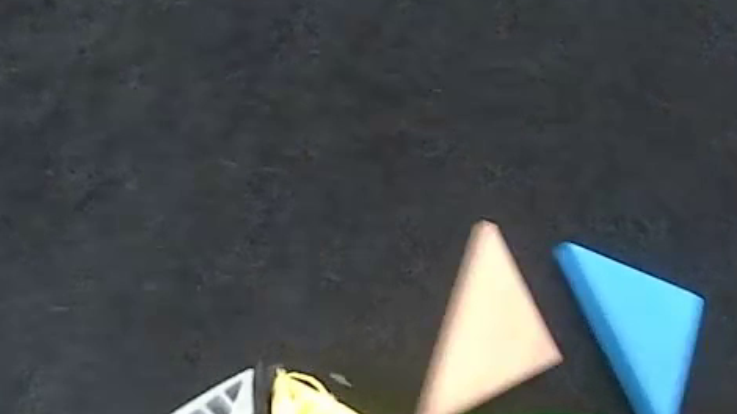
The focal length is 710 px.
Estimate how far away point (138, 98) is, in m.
0.162
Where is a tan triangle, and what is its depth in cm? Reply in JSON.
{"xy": [496, 344], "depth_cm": 15.4}
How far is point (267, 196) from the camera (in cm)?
16.2
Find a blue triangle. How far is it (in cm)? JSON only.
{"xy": [642, 317], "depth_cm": 16.1}
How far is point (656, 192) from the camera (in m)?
0.176
